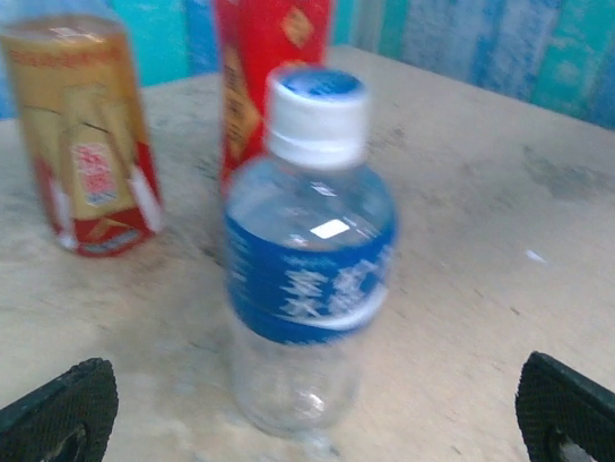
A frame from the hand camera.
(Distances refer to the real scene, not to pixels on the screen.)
Q1. What's the length of the vector from point column 28, row 336 to point column 436, row 163? No need to be exact. Reply in plain English.
A1. About 37 cm apart.

Q2. Length of the straight line joining point column 111, row 24 and point column 59, row 129? No need to be exact. Reply in plain English.
A2. ~6 cm

Q3. How far from the camera would you say point column 400, row 398 is? No need to be exact. Reply in plain English.
A3. It's about 23 cm away.

Q4. Which is closer: point column 28, row 336, point column 436, row 163? Reply in plain English.
A4. It's point column 28, row 336.

